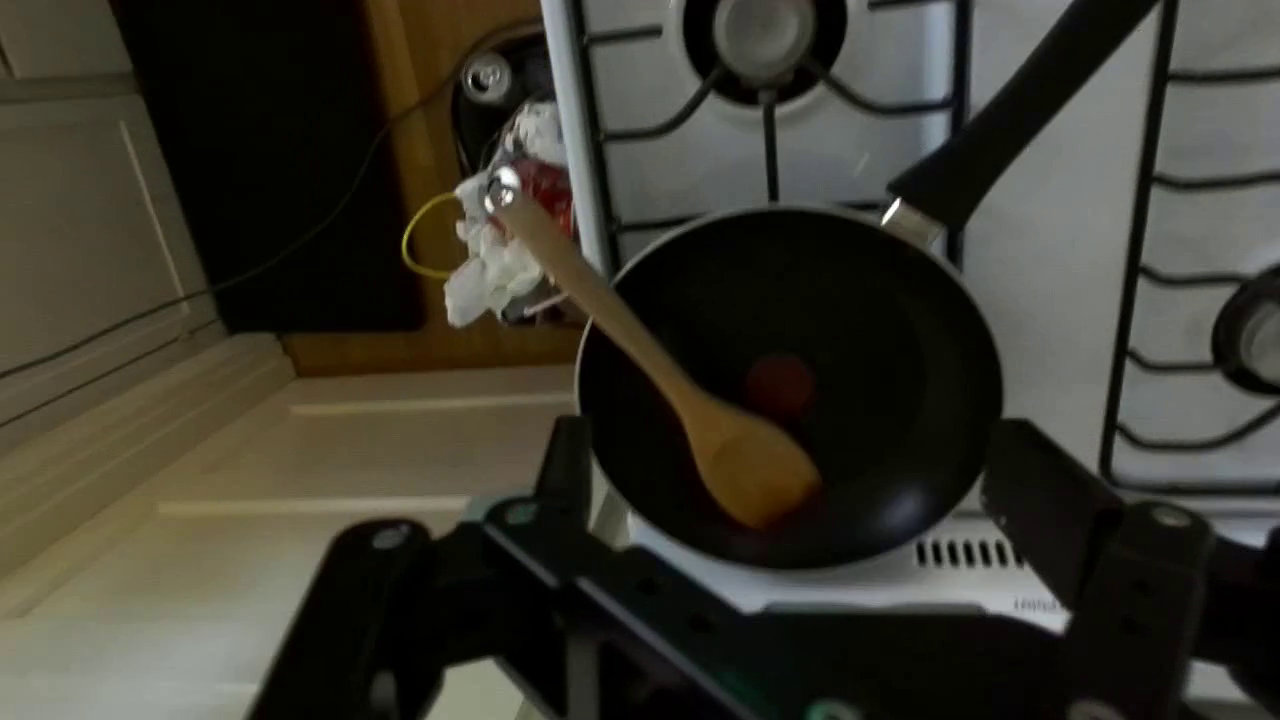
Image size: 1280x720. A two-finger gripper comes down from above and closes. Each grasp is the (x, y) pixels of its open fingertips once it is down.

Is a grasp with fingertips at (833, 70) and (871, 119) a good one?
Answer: No

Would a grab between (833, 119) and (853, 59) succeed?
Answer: Yes

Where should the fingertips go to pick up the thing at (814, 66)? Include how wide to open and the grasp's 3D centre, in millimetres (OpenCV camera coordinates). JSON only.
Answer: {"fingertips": [[837, 117], [863, 74]], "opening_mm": 28, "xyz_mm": [125, -163, 449]}

